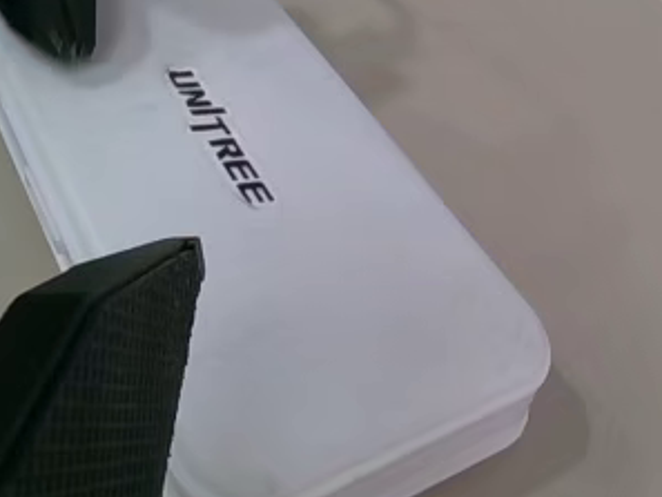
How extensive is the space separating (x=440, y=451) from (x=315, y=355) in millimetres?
31

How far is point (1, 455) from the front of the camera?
0.06 m

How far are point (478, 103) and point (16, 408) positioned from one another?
0.24 meters

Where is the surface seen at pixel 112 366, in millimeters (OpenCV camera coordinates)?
(-18, 10, 78)

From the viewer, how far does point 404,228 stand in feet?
0.68

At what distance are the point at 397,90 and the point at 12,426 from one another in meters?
0.24

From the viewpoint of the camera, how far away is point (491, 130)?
11.14 inches

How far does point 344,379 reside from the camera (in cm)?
17.6

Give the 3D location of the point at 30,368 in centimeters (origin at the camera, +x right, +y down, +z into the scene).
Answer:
(-2.3, 0.9, 7.0)

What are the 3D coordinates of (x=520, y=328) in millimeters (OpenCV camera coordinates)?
(42, 18, 191)

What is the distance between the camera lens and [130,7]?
0.26m

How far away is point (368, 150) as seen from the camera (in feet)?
0.74

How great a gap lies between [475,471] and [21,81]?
0.485ft

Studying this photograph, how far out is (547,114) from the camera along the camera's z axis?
0.29 metres

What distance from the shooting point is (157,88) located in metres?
0.23

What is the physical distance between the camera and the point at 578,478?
20.2 centimetres
